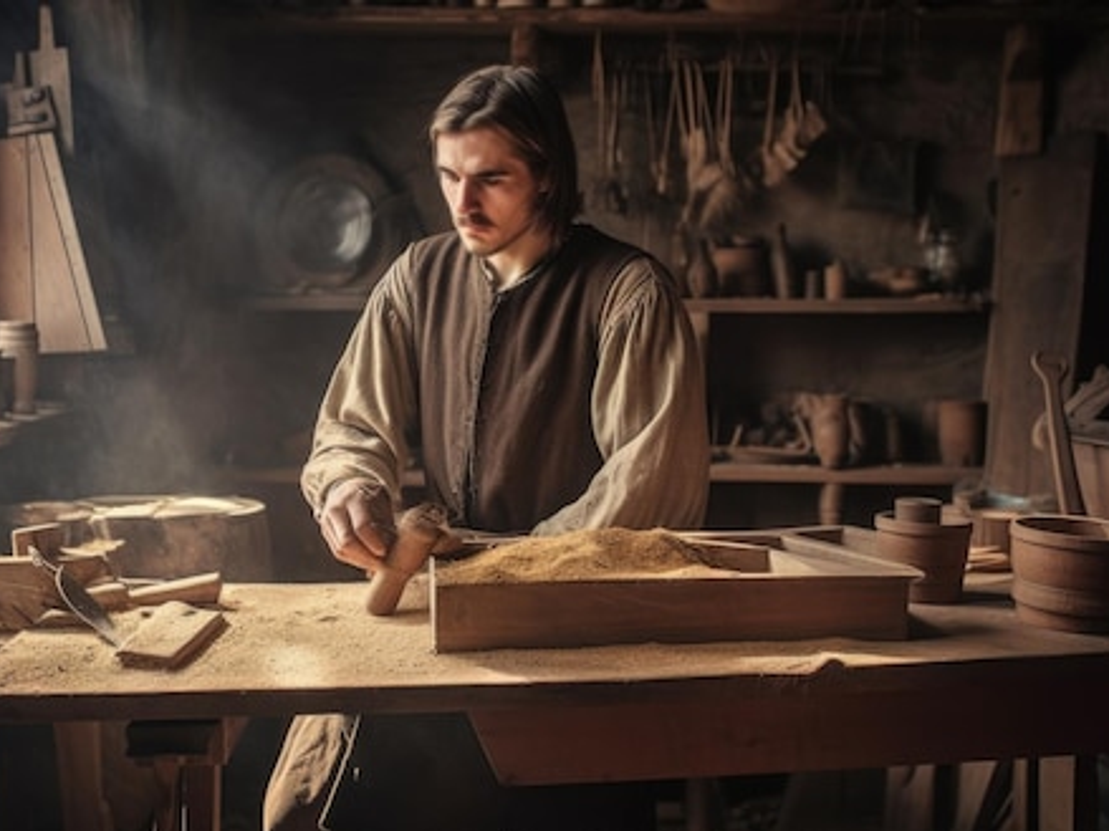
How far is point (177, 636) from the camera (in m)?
2.195
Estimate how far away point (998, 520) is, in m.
2.932
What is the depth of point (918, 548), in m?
2.473
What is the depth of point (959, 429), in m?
5.258
